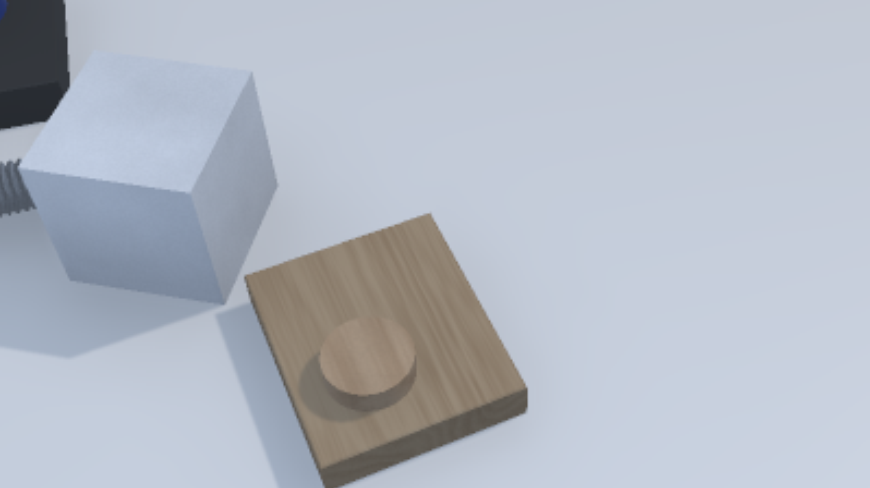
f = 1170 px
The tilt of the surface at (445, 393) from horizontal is 0°.
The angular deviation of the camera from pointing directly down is 40°.
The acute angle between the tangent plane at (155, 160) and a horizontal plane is 0°.
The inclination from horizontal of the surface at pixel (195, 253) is 90°.
